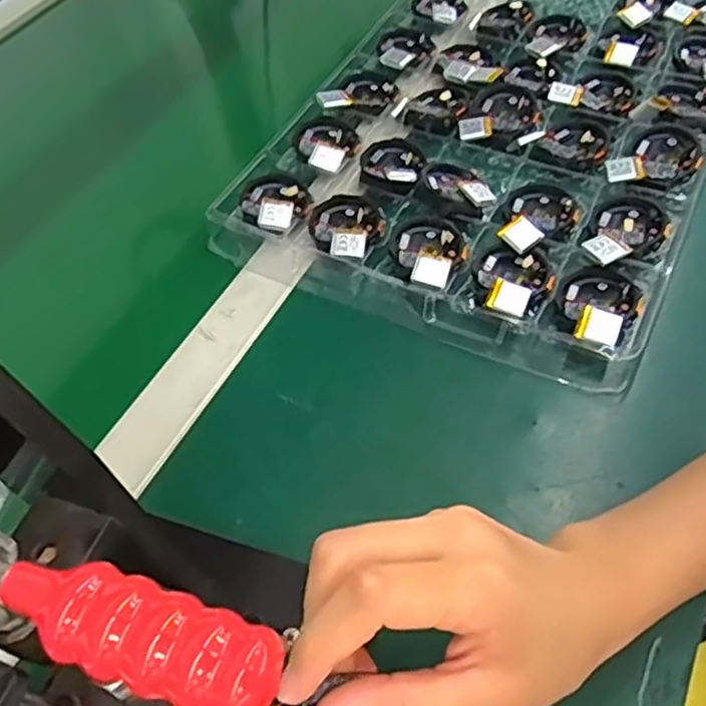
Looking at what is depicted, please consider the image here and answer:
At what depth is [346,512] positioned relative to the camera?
0.368 metres

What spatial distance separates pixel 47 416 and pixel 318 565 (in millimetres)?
96

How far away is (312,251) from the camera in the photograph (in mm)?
461

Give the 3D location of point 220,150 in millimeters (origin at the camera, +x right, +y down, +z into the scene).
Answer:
(-206, -314, 1089)

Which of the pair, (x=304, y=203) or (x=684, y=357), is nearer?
(x=684, y=357)

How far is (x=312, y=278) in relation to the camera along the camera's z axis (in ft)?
1.502

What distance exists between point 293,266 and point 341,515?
17.4cm

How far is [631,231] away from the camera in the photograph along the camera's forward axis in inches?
17.18

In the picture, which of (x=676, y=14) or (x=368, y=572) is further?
(x=676, y=14)

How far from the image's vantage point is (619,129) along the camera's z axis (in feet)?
1.645

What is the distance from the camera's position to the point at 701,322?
41.2 centimetres

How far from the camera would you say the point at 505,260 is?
448mm

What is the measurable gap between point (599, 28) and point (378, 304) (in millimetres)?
347

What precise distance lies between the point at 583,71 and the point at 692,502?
38.4 cm

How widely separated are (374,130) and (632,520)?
353 mm

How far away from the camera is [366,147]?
51.6 centimetres

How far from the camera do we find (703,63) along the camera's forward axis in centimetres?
52.0

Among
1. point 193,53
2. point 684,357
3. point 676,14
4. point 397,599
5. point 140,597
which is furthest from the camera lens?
point 193,53

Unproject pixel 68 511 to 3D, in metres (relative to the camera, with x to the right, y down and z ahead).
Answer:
(-0.098, 0.054, 0.250)

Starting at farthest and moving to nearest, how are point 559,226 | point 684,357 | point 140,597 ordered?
point 559,226
point 684,357
point 140,597

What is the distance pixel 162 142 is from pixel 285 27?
0.840 feet

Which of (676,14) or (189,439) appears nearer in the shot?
(189,439)

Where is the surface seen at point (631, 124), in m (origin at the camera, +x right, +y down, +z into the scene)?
(0.205, -0.168, 0.498)
